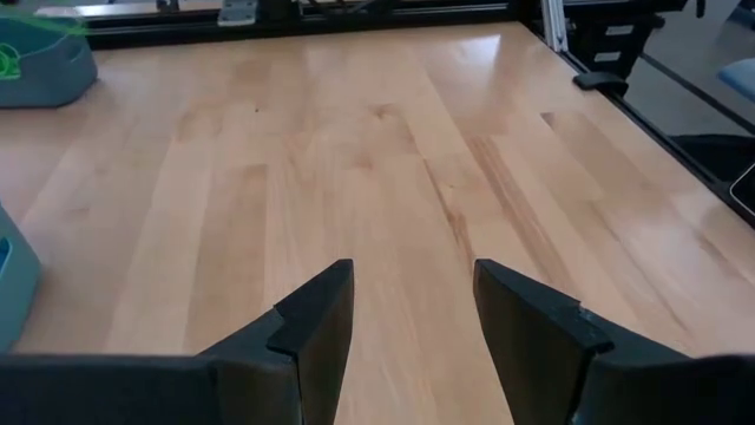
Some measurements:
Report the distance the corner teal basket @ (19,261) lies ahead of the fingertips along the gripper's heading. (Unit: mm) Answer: 114 millimetres.
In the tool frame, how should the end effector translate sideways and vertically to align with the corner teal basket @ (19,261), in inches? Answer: 9.3 inches left; 2.0 inches down.
